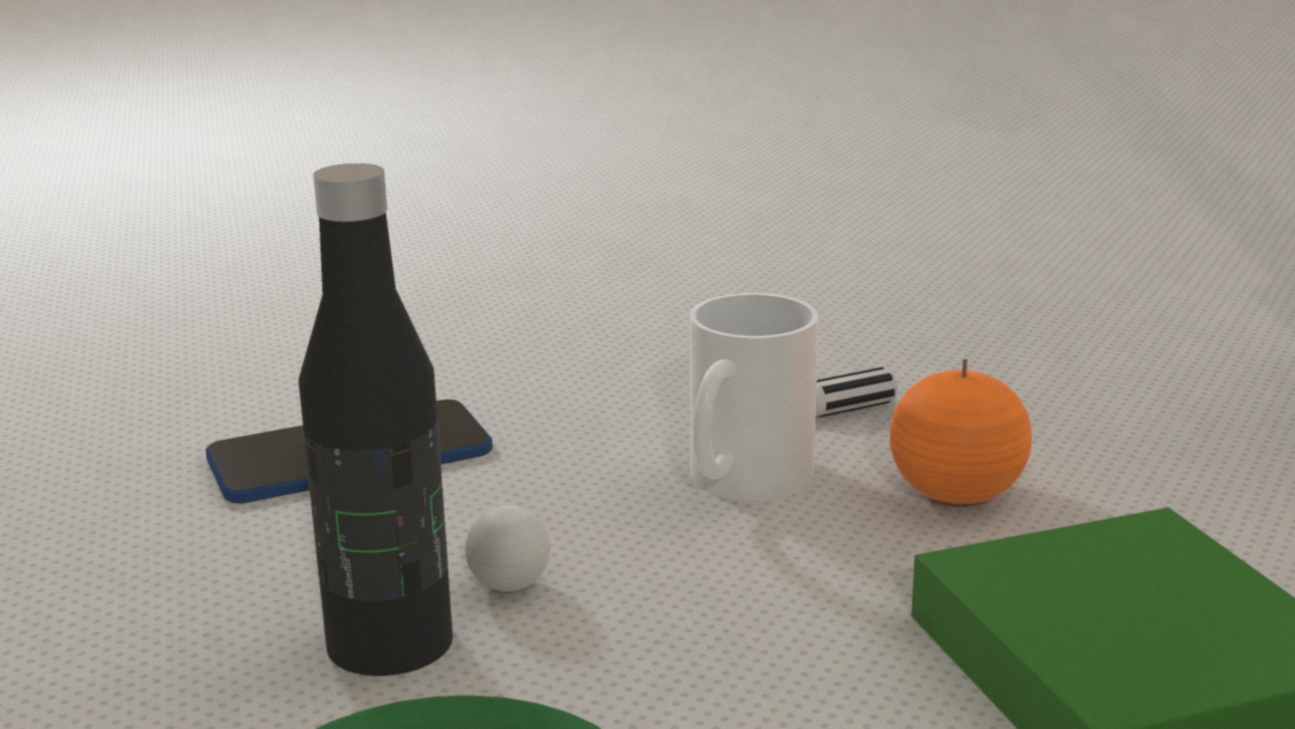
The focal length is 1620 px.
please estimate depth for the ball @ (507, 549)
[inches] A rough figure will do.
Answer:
Roughly 31 in
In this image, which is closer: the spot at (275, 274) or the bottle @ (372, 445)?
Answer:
The bottle @ (372, 445)
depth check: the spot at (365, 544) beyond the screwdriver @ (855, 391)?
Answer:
No
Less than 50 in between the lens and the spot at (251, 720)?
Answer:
Yes
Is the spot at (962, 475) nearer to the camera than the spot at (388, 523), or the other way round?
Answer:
The spot at (388, 523)
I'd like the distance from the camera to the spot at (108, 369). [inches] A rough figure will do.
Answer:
Roughly 43 in
